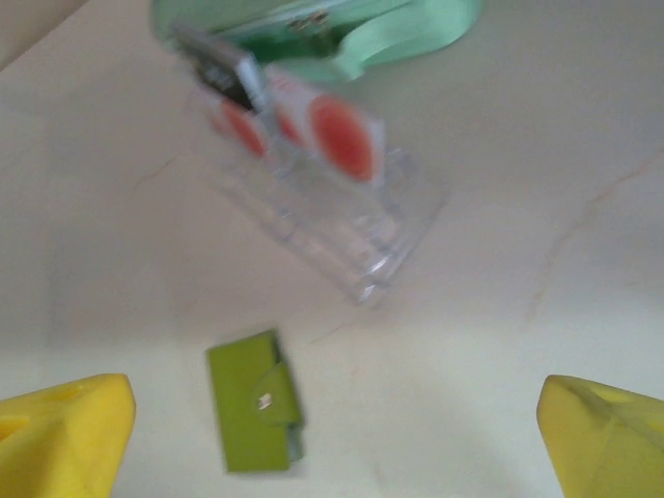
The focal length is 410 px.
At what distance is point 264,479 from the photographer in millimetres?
340

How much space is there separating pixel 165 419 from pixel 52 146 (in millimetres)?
425

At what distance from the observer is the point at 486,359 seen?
26.2 centimetres

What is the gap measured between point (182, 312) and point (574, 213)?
13.73 inches

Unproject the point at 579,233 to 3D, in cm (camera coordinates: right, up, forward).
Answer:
(15.0, 0.9, 24.3)

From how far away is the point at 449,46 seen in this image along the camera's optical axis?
0.966ft

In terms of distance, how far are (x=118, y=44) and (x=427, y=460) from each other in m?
0.573

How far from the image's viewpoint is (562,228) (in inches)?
9.74

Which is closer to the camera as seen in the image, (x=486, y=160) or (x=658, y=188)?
(x=658, y=188)

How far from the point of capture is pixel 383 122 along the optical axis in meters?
0.316

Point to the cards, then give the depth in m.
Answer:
[332,140], 0.230 m

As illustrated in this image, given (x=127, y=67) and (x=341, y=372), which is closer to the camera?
(x=341, y=372)

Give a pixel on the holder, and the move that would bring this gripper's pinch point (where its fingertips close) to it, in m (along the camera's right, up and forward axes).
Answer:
[257, 415], offset (-0.060, -0.102, 0.237)

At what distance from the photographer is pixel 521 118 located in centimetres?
26.5

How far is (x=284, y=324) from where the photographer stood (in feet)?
1.128

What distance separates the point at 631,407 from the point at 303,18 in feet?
0.882

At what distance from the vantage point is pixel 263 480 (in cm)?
34.0

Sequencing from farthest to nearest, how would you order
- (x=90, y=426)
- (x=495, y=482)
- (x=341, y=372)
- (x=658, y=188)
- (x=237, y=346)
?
(x=237, y=346) → (x=341, y=372) → (x=495, y=482) → (x=658, y=188) → (x=90, y=426)

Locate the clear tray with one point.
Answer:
(332, 223)

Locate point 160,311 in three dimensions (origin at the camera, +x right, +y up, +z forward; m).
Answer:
(-0.177, -0.065, 0.424)
